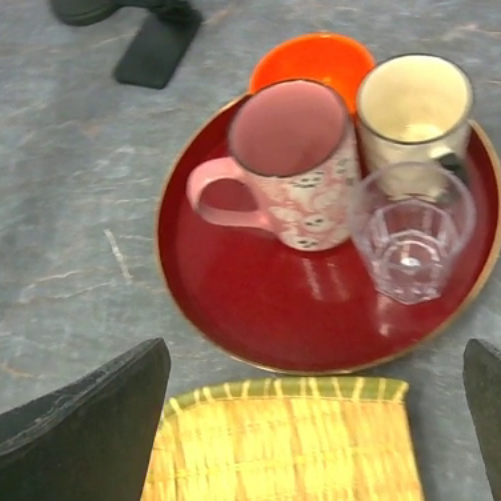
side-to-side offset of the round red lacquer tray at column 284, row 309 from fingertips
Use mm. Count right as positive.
-28
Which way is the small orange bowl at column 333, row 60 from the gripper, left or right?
right
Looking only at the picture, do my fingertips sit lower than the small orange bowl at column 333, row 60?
yes
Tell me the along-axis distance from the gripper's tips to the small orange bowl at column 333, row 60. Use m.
0.384
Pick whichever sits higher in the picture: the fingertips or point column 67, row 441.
the fingertips
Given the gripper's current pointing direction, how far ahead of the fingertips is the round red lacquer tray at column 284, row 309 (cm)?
18.3
